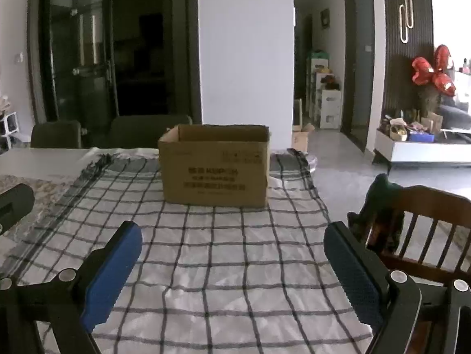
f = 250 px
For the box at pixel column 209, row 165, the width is 22.7 cm.
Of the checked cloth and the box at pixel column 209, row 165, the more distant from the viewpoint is the box.
